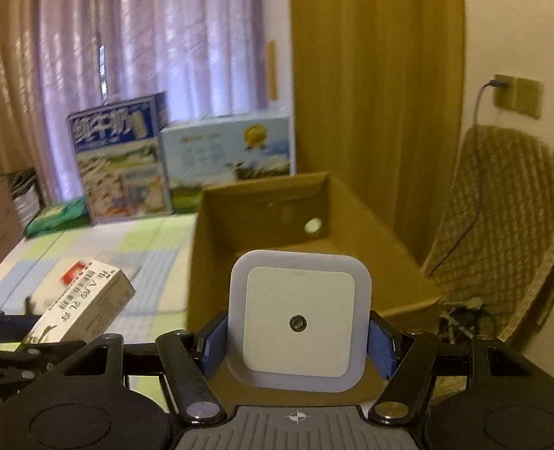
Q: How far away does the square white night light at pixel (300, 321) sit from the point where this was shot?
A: The camera is 0.125 m from the square white night light at pixel (300, 321).
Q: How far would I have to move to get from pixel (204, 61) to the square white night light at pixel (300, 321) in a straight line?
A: Around 1.570 m.
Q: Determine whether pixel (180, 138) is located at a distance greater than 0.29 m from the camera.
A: yep
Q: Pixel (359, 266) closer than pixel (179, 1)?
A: yep
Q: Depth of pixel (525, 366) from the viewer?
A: Around 0.059 m.
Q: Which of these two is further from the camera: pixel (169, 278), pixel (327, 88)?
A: That would be pixel (327, 88).
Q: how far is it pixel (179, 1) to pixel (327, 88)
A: That's roughly 1.093 m.
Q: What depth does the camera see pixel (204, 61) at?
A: Looks like 1.403 m.
